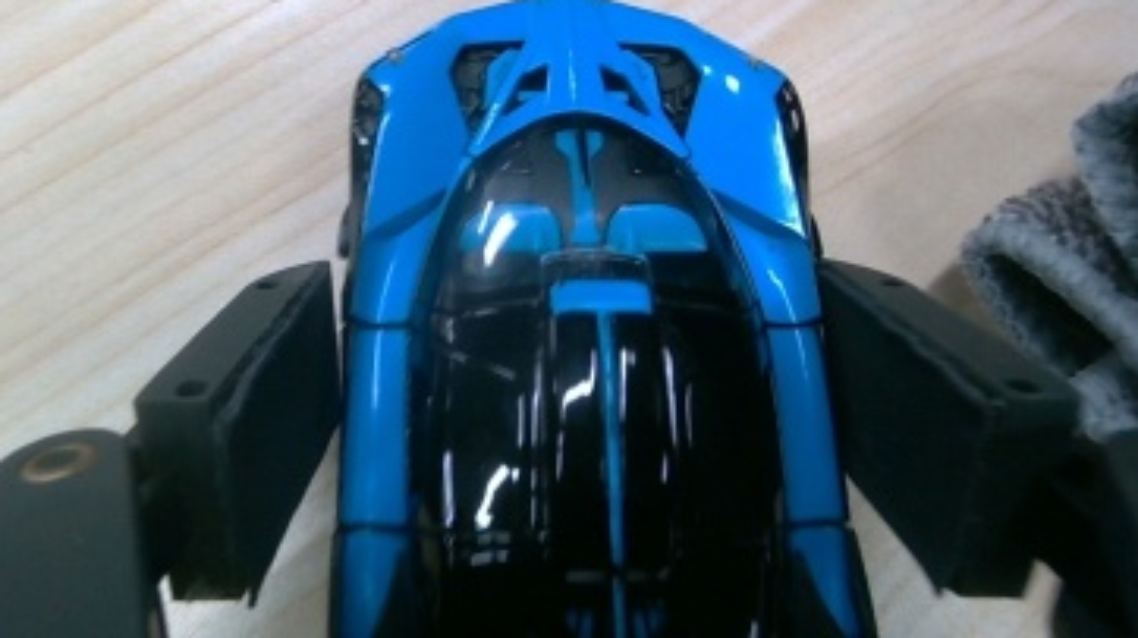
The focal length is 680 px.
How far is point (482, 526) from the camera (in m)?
0.071
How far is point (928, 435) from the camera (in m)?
0.067
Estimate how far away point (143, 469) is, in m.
0.061
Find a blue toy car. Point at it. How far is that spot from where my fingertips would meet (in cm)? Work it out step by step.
Where the fingertips would meet: pixel (561, 306), depth ~ 11.4 cm
Blue toy car: pixel (592, 491), depth ~ 7.0 cm
Forward = object depth - fingertip depth = 7.0 - 11.4 = -4.4 cm
Right of the fingertips ~ 0.0 cm
Down from the fingertips ~ 1.6 cm
Straight-line distance = sqrt(forward**2 + right**2 + down**2) = sqrt((-4.4)**2 + 0.0**2 + 1.6**2) = 4.7 cm
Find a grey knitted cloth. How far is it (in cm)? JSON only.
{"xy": [1064, 256], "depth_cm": 8.5}
